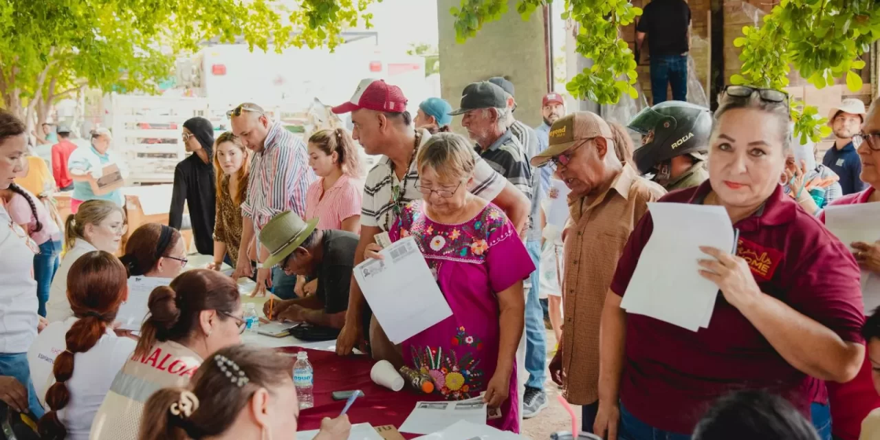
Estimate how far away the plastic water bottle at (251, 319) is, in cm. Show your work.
Edges: (250, 302), (252, 331)
Actual span ≈ 13.7 cm
Span in pixels = √((252 - 250)² + (331 - 302)²) = 29 px
Focal length ≈ 750 px
Depth = focal length × actual span / span in pixels = 750 × 13.7 / 29 = 354.3 cm
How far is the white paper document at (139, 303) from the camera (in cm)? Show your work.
Edges: (152, 276), (118, 328)
Actual span ≈ 25.4 cm
Span in pixels = √((152 - 118)² + (328 - 276)²) = 62 px
Depth = focal length × actual span / span in pixels = 750 × 25.4 / 62 = 307.3 cm
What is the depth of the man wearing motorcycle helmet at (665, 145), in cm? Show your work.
Edges: (670, 100), (670, 190)
Actual span ≈ 29.5 cm
Span in pixels = 190 - 100 = 90 px
Depth = focal length × actual span / span in pixels = 750 × 29.5 / 90 = 245.8 cm
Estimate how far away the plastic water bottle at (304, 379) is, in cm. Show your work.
Edges: (302, 350), (303, 409)
Actual span ≈ 19.7 cm
Span in pixels = √((303 - 302)² + (409 - 350)²) = 59 px
Depth = focal length × actual span / span in pixels = 750 × 19.7 / 59 = 250.4 cm
